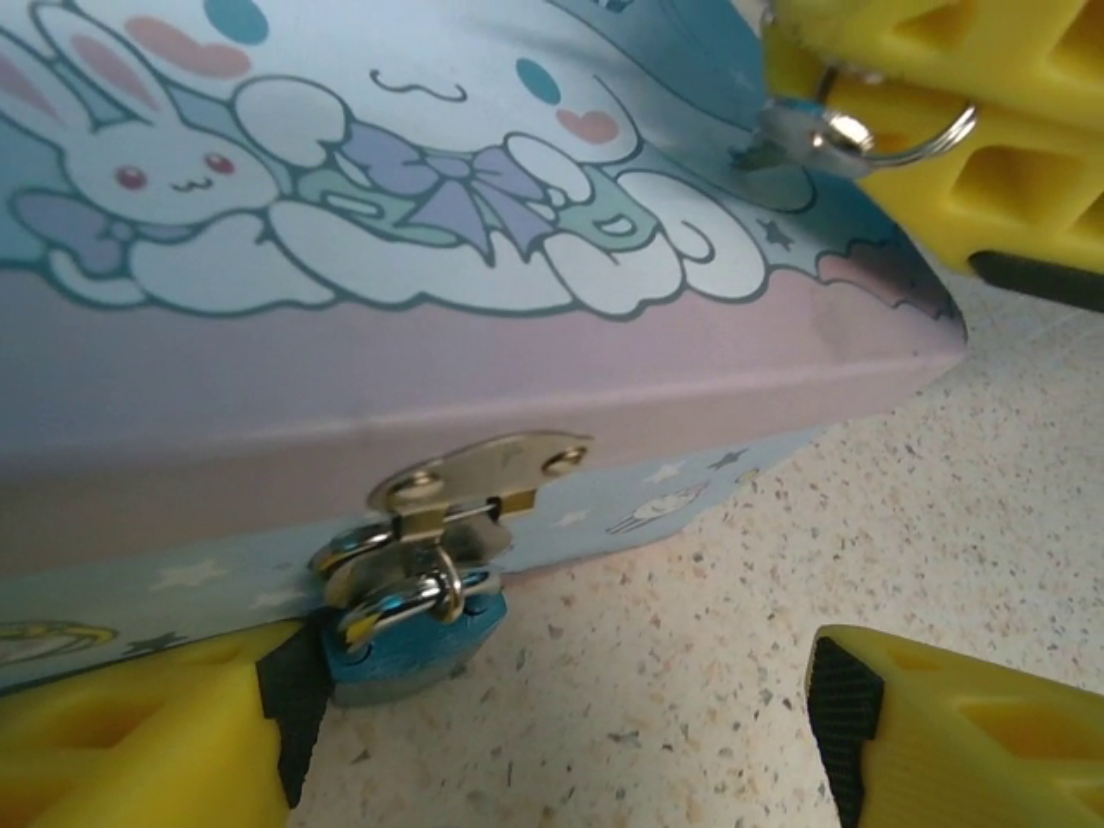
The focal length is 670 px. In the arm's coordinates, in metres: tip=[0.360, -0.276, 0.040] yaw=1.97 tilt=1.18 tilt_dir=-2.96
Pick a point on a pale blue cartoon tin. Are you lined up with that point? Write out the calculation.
Pale blue cartoon tin: pixel (518, 207)
Where the gripper would land if lowered straight down: (483, 706)
Offset right in the picture ≈ -0.028 m (as if seen from straight overhead; perspective puts the point's pixel right of the landing spot)
Offset up in the picture ≈ 0.029 m
Picture right, in the arm's axes = (cos(yaw), sin(yaw)) = (cos(1.97), sin(1.97)) = (-0.389, 0.921)
Picture up, in the arm's axes = (-sin(yaw), cos(yaw)) = (-0.921, -0.389)
Move = offset right × picture right + offset up × picture up = -0.028 × (-0.389, 0.921) + 0.029 × (-0.921, -0.389) = (-0.016, -0.037) m
Goal = tip + move = (0.360, -0.276) + (-0.016, -0.037) = (0.344, -0.313) m
Distance to move = √((-0.016)² + (-0.037)²) = 0.040 m
Lined up (within 0.02 m)? 0.040 ≥ 0.02, so no
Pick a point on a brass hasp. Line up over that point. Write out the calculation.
Brass hasp: pixel (492, 473)
Where the gripper would land if lowered straight down: (483, 706)
Offset right in the picture ≈ -0.023 m
Offset up in the picture ≈ 0.007 m
Picture right, in the arm's axes = (cos(yaw), sin(yaw)) = (cos(1.97), sin(1.97)) = (-0.389, 0.921)
Picture up, in the arm's axes = (-sin(yaw), cos(yaw)) = (-0.921, -0.389)
Move = offset right × picture right + offset up × picture up = -0.023 × (-0.389, 0.921) + 0.007 × (-0.921, -0.389) = (0.002, -0.024) m
Goal = tip + move = (0.360, -0.276) + (0.002, -0.024) = (0.362, -0.300) m
Distance to move = √(0.002² + (-0.024)²) = 0.024 m
Lined up to begin with (within 0.02 m)? 0.024 ≥ 0.02, so no
